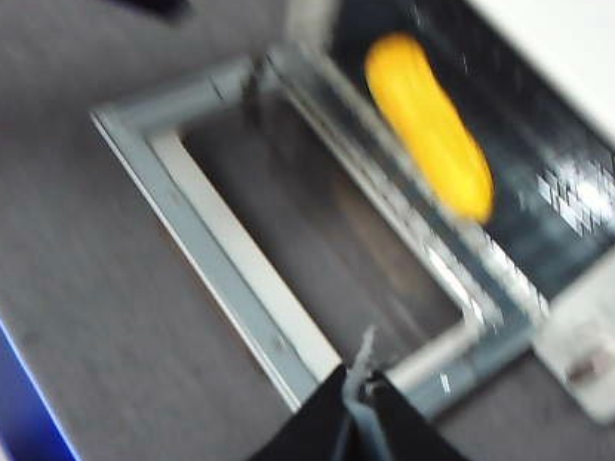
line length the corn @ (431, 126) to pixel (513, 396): 19.2 centimetres
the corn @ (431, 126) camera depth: 41.2 centimetres
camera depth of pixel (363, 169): 51.6 centimetres
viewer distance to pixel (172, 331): 43.9 centimetres
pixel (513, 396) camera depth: 44.4 centimetres
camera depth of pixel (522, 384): 44.9 centimetres
